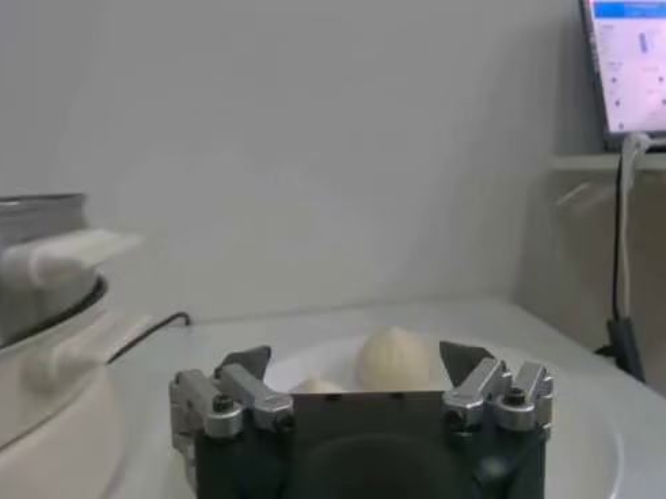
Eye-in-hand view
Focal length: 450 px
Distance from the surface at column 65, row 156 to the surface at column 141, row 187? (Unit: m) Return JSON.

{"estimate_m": 0.097}

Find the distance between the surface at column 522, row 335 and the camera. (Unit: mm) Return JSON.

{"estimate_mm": 577}

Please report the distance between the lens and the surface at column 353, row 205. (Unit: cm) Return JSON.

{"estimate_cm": 66.1}

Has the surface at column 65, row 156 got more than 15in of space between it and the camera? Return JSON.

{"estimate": true}

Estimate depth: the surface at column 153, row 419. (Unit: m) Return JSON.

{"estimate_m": 0.425}

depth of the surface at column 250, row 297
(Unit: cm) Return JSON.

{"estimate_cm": 66.0}

